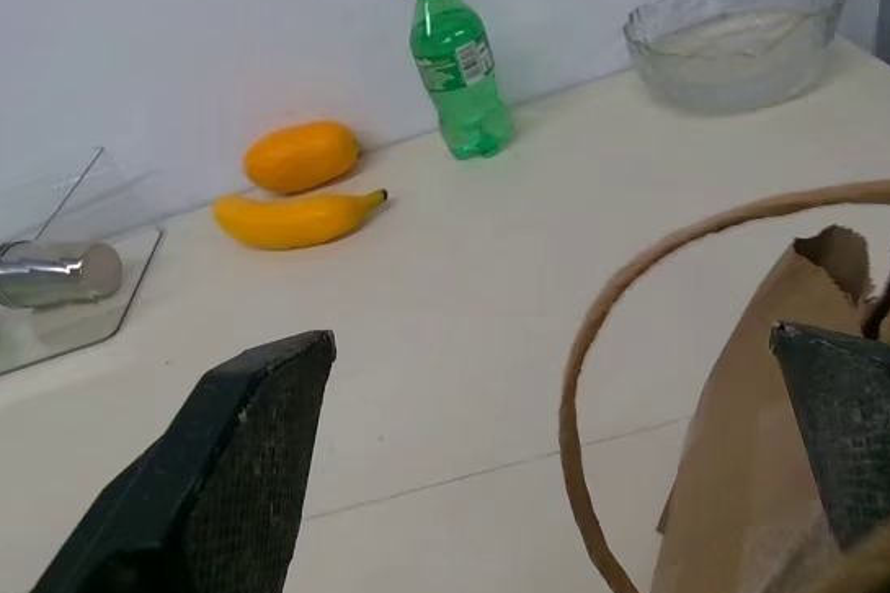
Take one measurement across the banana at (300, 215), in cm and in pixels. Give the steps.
Physical size ≈ 3.9 cm
Edges: (300, 197), (301, 245)
Size in the image = √((301 − 300)² + (245 − 197)²) = 48 px
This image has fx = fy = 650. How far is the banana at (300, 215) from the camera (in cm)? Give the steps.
Distance from the camera = focal length × physical size / size in the image = 650 × 3.9 / 48 = 52.8 cm
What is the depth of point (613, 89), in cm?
59.7
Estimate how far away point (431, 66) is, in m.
0.52
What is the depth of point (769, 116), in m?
0.49
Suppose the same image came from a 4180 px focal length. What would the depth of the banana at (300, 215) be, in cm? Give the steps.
Distance from the camera = focal length × physical size / size in the image = 4180 × 3.9 / 48 = 339.6 cm
